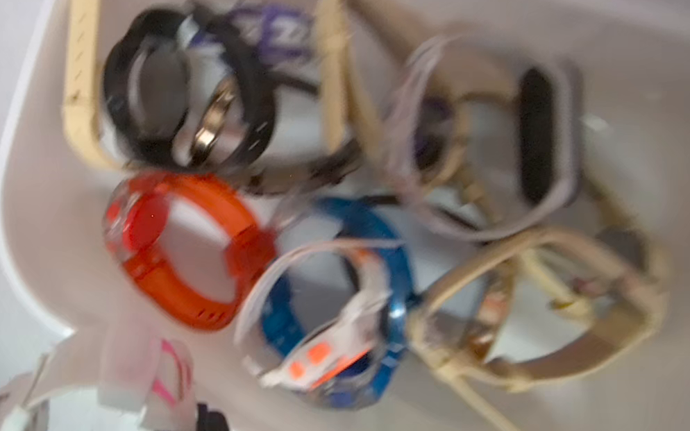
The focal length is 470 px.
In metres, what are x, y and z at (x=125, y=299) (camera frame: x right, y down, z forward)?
(-0.097, 0.036, 0.194)

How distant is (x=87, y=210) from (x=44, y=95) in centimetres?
5.8

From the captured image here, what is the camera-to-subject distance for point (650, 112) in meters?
0.215

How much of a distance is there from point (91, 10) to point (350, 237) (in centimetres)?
13.2

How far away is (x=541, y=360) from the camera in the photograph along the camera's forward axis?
19.9cm

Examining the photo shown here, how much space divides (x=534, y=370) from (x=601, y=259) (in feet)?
0.138

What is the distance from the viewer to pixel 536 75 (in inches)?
7.68

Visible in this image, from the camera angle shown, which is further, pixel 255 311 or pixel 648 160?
pixel 648 160

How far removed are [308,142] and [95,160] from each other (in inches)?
3.77

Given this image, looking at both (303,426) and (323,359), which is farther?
(303,426)

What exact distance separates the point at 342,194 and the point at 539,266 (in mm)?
73

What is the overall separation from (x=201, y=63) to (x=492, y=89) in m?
0.120

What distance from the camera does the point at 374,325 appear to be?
18.0cm

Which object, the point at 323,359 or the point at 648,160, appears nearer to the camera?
the point at 323,359

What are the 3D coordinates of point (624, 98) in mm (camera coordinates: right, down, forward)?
(100, -43, 215)

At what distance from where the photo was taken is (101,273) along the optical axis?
0.636ft

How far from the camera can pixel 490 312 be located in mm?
193

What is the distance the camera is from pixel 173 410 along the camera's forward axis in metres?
0.085

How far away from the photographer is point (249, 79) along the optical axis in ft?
0.565

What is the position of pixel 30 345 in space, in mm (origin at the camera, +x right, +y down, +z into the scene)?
(-175, 70, 230)

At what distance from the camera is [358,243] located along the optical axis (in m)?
0.185
